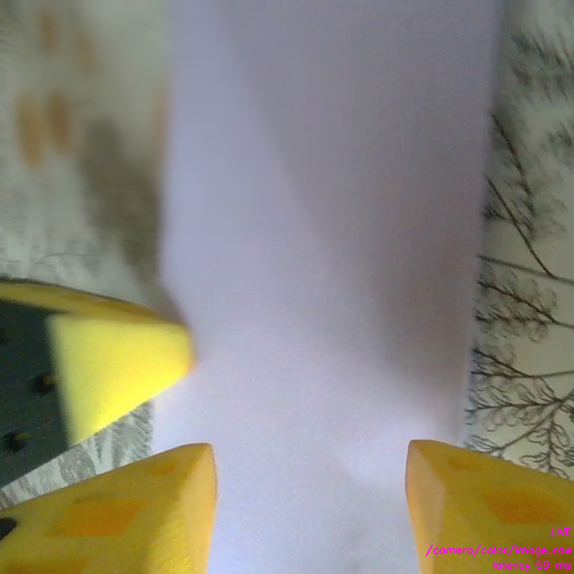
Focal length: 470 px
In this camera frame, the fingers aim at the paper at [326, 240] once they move up.
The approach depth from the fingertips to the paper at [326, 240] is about 42mm.
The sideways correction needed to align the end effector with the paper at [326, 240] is 4mm right.
